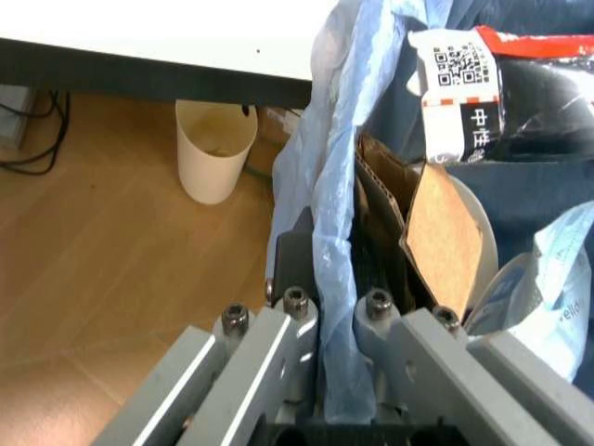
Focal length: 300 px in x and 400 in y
Operator: Give an estimate of the distance between the spot at pixel (135, 127) and the spot at pixel (133, 139).
(a) 2 cm
(b) 4 cm
(c) 1 cm
Robot: b
Operator: How far does the camera sit from the spot at pixel (63, 124)?
(a) 153 cm
(b) 90 cm
Robot: b
Operator: Tell me the distance from the viewpoint to the spot at pixel (121, 331).
(a) 41 cm
(b) 79 cm
(c) 22 cm
(d) 151 cm
Robot: b
Operator: I need the actual distance from the spot at pixel (121, 331) to the spot at pixel (264, 141), not the on-screen one.
(a) 98 cm
(b) 165 cm
(c) 58 cm
(d) 34 cm
Robot: c
Operator: Checking: how far is the spot at pixel (135, 127) from my camera right now?
(a) 98 cm
(b) 196 cm
(c) 389 cm
(d) 50 cm
Robot: a
Operator: Work out how far the spot at pixel (264, 141) is from the camera's viewpoint.
(a) 22 cm
(b) 98 cm
(c) 46 cm
Robot: b
Operator: Please report the distance between the lens and the spot at pixel (226, 173).
(a) 61 cm
(b) 42 cm
(c) 87 cm
(d) 29 cm
Robot: c
Operator: Report the depth difference of the spot at pixel (133, 139) with respect to the spot at pixel (167, 43).
(a) 318 cm
(b) 79 cm
(c) 159 cm
(d) 39 cm
Robot: b
